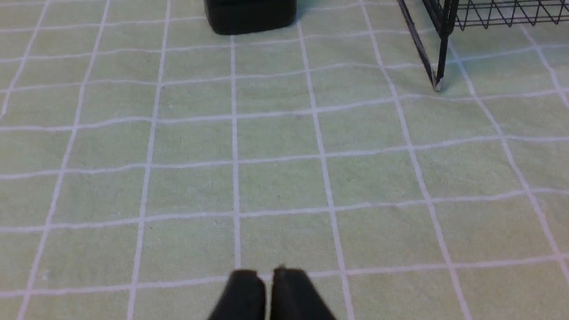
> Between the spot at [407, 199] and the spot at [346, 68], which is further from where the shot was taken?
The spot at [346, 68]
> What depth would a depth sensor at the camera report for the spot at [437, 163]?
35.9 cm
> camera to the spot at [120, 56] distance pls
45.0 cm
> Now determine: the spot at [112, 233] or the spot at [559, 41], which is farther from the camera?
The spot at [559, 41]
